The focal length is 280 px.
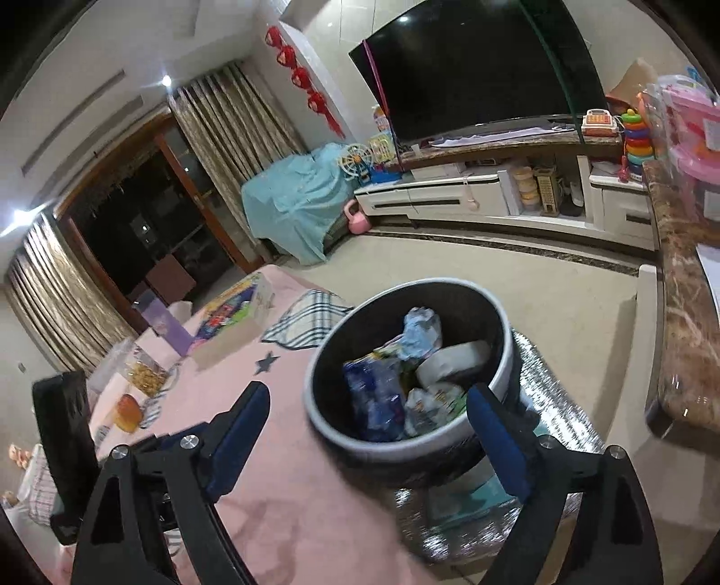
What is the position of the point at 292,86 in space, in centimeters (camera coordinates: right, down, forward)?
(-69.4, -210.2, 191.8)

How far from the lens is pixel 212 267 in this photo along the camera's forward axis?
352.6 centimetres

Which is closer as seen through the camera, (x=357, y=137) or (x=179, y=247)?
(x=357, y=137)

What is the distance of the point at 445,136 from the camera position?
1204mm

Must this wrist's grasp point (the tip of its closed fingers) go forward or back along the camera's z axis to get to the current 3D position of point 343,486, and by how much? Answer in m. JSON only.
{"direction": "forward", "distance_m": 0.073}

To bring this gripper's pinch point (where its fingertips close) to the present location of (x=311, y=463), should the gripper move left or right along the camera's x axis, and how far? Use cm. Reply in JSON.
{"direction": "left", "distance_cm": 5.2}

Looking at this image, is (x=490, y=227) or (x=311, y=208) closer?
(x=490, y=227)

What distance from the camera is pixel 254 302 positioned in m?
0.50

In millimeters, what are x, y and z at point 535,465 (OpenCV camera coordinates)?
(52, 48, 63)

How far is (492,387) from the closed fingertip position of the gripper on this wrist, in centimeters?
9.8

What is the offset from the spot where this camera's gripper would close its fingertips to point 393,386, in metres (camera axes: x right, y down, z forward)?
(0.025, 0.038, 0.129)

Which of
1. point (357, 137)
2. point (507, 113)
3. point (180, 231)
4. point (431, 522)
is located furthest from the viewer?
point (180, 231)

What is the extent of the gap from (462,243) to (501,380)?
125.9 centimetres

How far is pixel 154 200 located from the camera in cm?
253.9

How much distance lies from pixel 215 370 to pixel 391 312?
1.172 feet

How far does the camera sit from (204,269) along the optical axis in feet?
11.41

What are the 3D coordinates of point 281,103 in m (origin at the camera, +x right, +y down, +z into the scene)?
(-0.899, -2.175, 2.242)

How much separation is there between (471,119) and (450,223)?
1.995 ft

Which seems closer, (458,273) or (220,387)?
(220,387)

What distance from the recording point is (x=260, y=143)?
2.31 metres

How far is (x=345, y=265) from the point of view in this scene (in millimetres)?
1780

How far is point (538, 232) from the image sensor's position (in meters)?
1.02

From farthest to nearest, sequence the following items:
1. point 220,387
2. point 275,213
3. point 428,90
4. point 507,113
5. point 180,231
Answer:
point 180,231
point 275,213
point 428,90
point 507,113
point 220,387

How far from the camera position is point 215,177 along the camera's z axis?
216.2 centimetres

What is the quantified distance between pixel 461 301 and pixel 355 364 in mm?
131

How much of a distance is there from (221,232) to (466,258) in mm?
2440

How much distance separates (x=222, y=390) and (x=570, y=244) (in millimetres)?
1261
